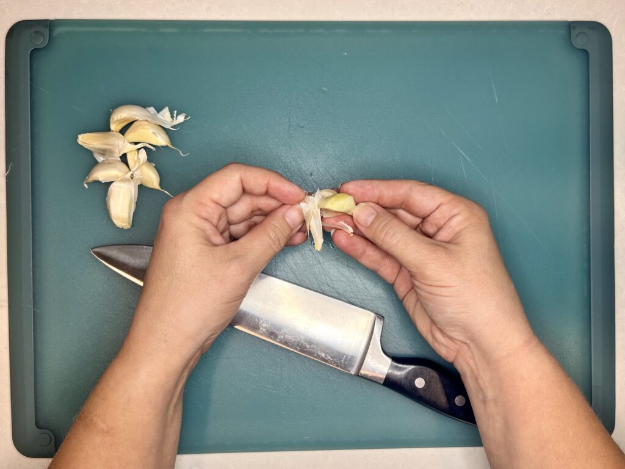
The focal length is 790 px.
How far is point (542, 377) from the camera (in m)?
0.506
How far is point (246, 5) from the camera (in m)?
0.554
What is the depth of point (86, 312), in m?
0.557
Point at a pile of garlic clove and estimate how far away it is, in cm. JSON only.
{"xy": [132, 153], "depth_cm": 54.3}
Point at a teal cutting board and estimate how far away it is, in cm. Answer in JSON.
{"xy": [314, 138], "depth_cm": 55.6}
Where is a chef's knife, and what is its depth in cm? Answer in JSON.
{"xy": [322, 335], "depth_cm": 54.2}
